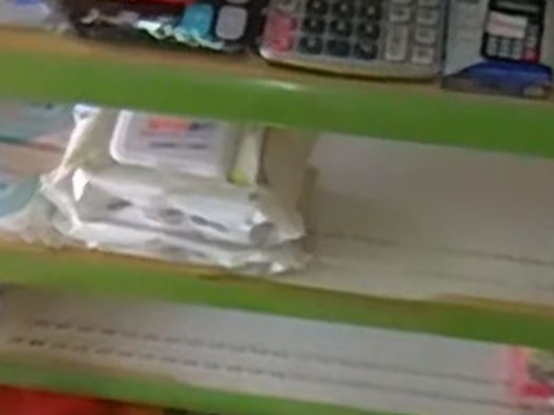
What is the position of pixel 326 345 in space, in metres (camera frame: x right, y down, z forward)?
(0.056, 0.158, 1.177)

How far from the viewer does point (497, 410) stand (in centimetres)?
115.3

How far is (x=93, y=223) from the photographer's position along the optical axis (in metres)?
0.860

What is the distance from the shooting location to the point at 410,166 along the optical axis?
912mm

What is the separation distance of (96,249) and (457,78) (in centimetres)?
39.1

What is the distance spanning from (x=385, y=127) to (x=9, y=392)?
85.3cm

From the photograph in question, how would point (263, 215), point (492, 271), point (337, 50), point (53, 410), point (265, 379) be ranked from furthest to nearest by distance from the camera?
point (53, 410) > point (265, 379) > point (492, 271) > point (263, 215) > point (337, 50)

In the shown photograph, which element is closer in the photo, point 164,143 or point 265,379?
point 164,143

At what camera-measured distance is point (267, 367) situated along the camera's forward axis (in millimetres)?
1175

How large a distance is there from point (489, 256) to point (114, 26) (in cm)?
42.9

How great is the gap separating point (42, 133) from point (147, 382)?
0.371 m

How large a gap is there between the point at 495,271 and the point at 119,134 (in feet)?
1.150

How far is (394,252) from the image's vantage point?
0.927m

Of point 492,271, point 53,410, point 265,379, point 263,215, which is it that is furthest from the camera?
point 53,410

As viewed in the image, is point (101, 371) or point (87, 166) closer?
point (87, 166)

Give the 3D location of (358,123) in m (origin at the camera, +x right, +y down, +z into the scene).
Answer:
(0.052, -0.053, 0.665)

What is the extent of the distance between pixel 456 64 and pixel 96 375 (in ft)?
2.321

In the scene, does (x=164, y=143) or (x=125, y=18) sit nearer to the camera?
(x=125, y=18)

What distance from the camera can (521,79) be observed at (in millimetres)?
630

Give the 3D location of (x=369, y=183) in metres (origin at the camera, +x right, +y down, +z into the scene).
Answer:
(0.081, -0.021, 0.915)

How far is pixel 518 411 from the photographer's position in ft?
3.764

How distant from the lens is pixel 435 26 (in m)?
0.650

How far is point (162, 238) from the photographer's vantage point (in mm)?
861
